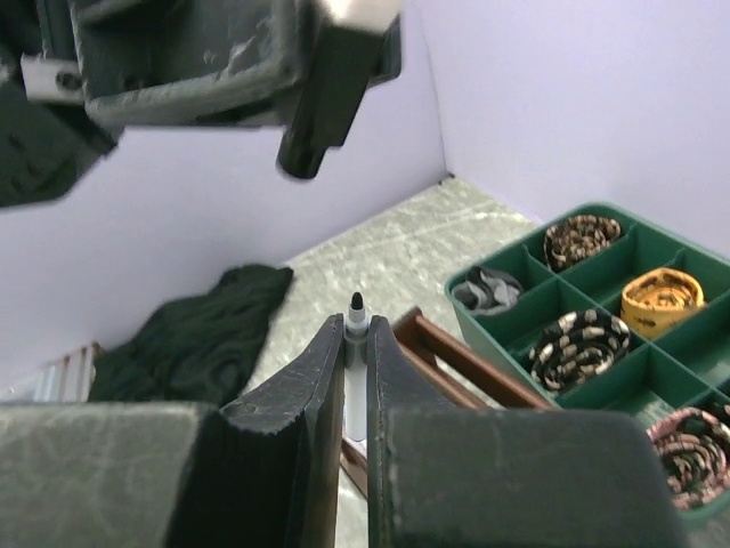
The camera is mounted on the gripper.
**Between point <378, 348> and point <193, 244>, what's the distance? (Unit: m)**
0.708

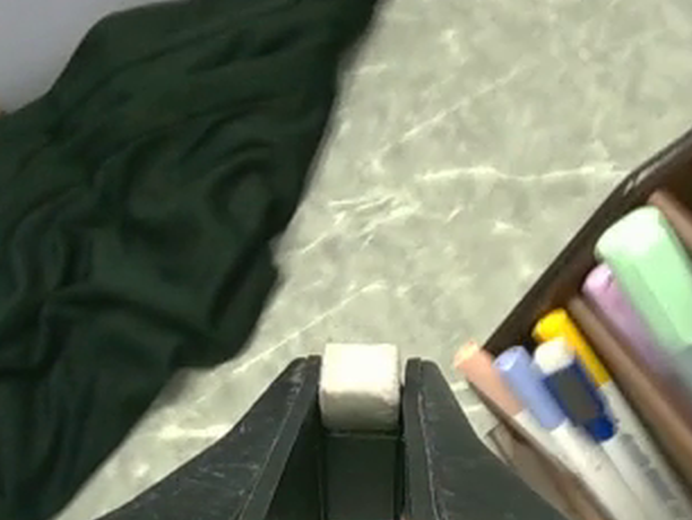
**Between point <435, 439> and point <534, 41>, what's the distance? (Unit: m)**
0.456

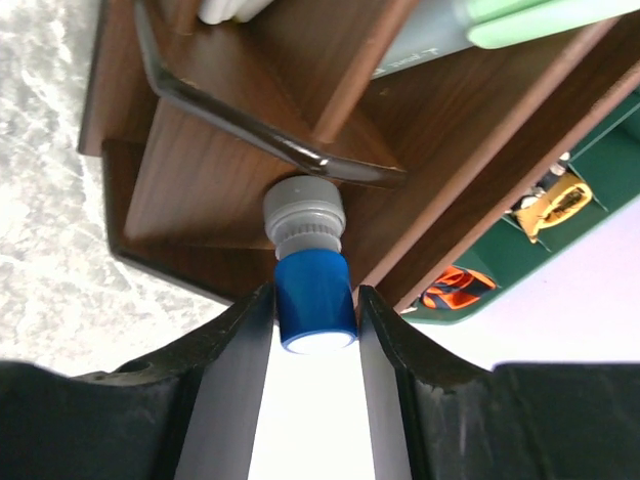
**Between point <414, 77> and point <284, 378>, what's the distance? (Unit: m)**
0.548

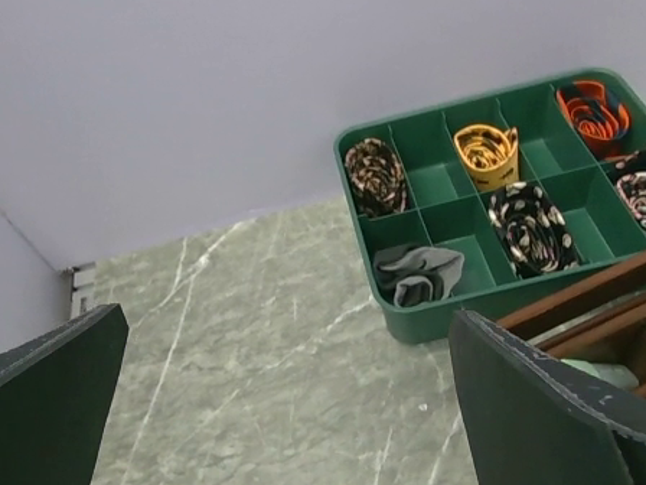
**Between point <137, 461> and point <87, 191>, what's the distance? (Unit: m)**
0.291

